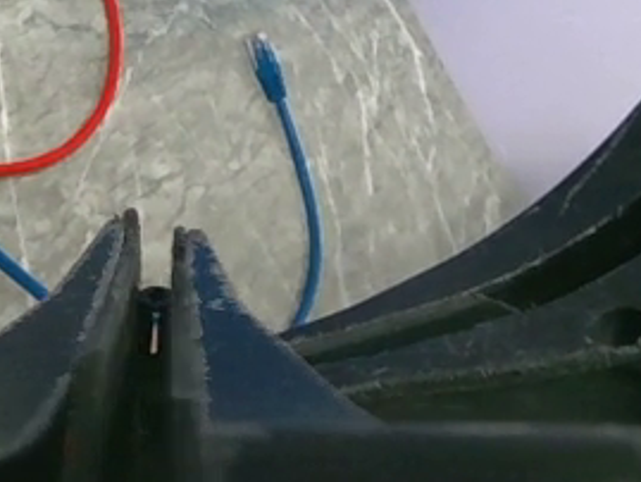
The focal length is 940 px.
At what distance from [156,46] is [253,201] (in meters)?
0.103

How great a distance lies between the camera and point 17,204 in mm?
405

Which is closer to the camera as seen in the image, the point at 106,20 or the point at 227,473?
the point at 227,473

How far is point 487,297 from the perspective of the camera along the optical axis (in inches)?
6.49

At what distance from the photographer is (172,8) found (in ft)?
1.748

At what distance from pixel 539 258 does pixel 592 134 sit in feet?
2.100

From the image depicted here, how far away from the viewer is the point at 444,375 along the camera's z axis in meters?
0.148

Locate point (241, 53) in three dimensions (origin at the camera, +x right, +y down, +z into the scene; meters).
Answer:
(-0.049, -0.116, 0.569)

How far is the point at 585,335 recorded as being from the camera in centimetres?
14.9

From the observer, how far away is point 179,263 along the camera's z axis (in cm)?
12.6

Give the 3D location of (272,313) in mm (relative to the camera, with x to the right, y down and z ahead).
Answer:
(-26, 38, 509)

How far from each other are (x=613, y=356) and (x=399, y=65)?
1.932 feet

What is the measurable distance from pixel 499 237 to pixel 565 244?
0.013 m

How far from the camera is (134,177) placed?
0.464m

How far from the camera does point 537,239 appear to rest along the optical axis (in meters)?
0.171

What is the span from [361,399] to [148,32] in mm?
401

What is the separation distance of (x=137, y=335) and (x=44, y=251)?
32.5cm

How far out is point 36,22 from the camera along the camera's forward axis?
44.8 centimetres

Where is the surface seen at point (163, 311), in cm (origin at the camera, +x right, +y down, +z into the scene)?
(-1.9, 0.8, 11.0)
